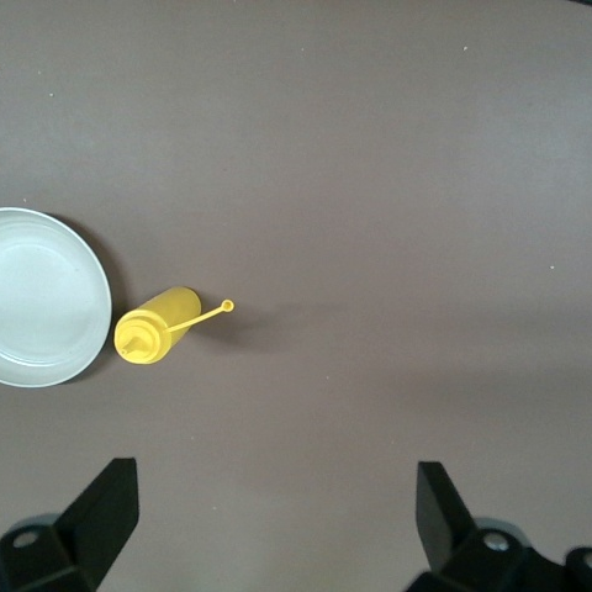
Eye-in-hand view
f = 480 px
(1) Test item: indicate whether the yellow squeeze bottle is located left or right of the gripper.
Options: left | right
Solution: left
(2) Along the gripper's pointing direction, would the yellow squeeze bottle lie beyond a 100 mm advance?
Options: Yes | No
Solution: Yes
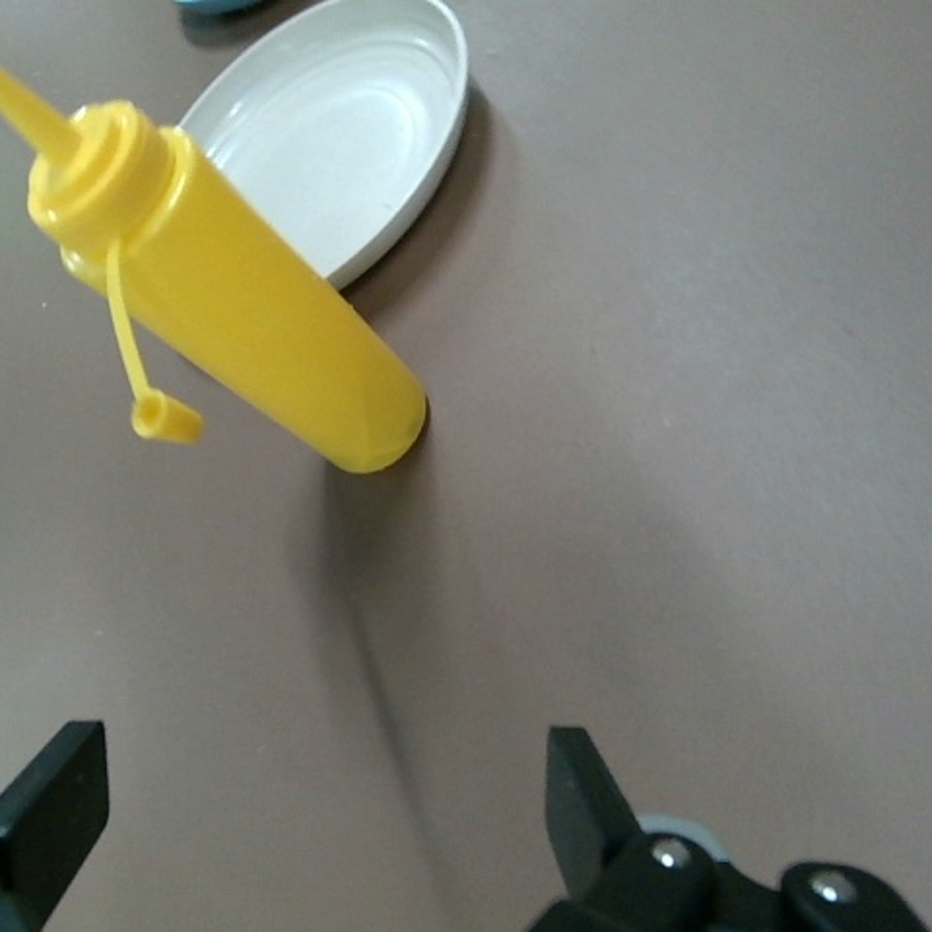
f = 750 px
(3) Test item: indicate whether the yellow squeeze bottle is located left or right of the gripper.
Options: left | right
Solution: left
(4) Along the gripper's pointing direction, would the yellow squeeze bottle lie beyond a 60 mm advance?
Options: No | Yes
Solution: No
